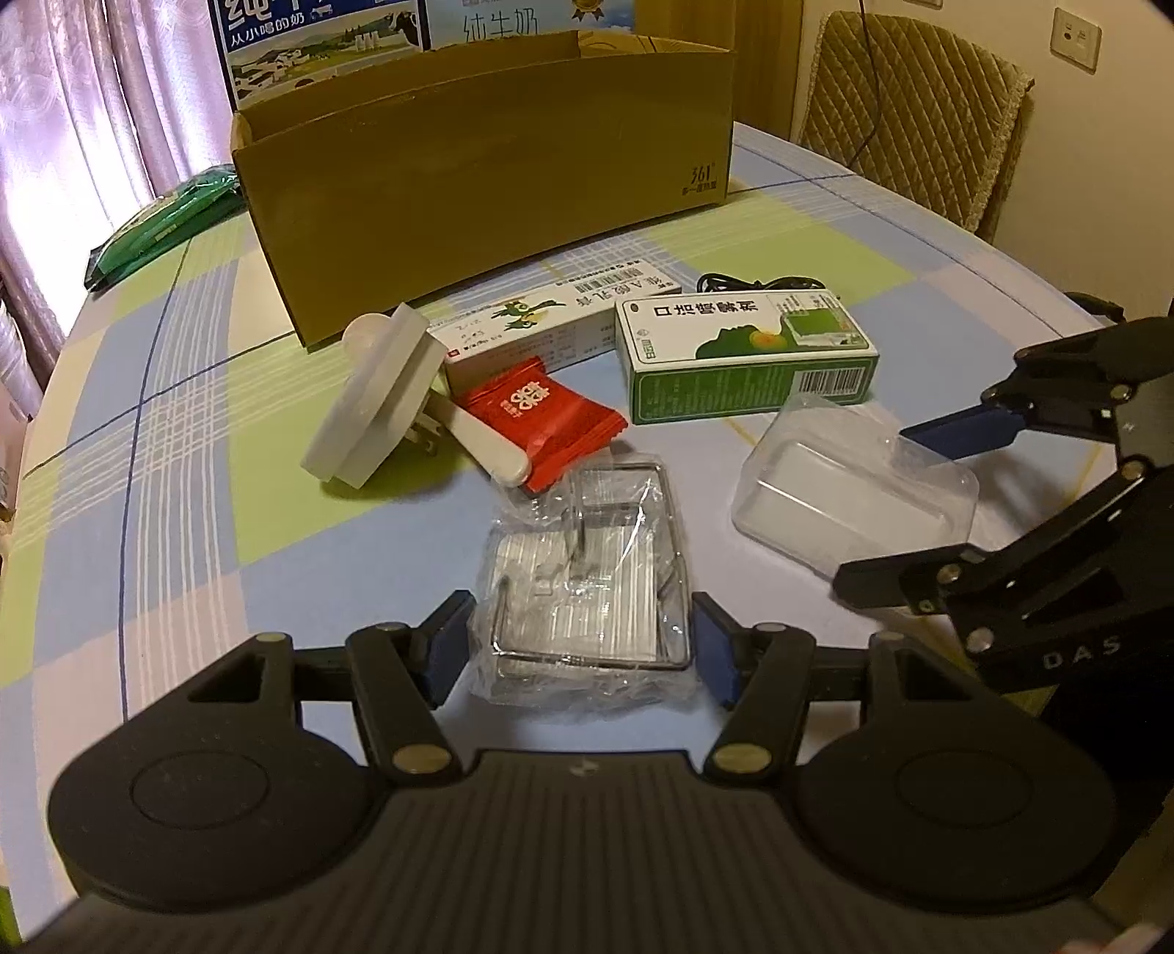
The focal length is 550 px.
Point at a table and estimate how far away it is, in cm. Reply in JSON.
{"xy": [184, 440], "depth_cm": 24.7}
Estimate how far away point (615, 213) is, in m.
0.348
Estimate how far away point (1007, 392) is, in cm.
15.5
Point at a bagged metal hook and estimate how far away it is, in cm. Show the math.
Location: (588, 580)
Opposite edges: (476, 584), (687, 573)
Span in pixels = sqrt((687 - 476)^2 + (584 - 573)^2) = 211 px
Actual span: about 6.0 cm
Distance from the camera = focal length * actual span / span in pixels = 550 * 6.0 / 211 = 15.6 cm
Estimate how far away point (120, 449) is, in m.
0.244
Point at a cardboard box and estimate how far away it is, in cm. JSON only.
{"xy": [485, 169], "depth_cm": 27.4}
